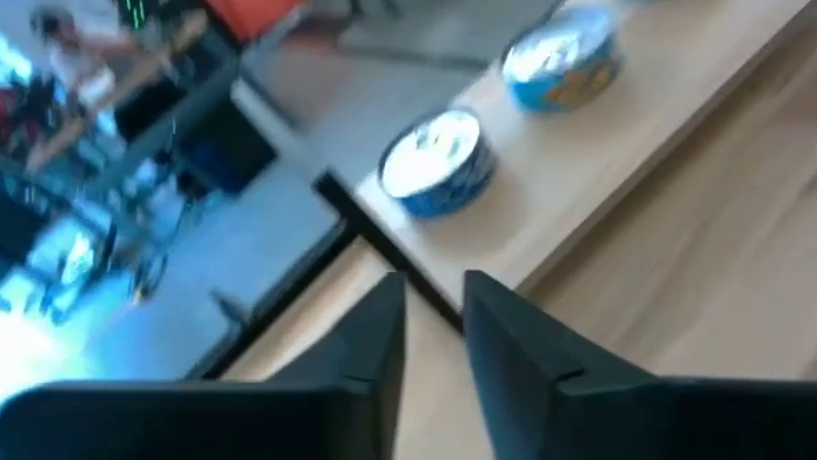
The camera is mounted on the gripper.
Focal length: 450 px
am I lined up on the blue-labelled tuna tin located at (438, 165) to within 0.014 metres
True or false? False.
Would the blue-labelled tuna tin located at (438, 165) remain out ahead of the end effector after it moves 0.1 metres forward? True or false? True.
